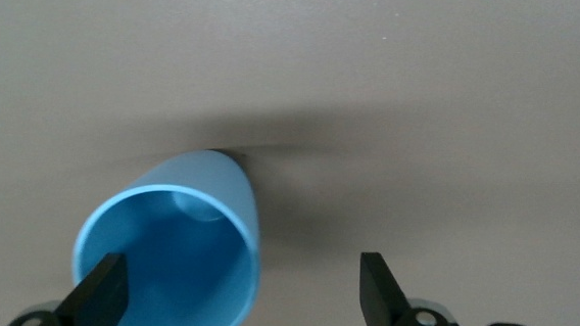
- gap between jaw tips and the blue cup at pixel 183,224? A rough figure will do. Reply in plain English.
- 4 inches, roughly.
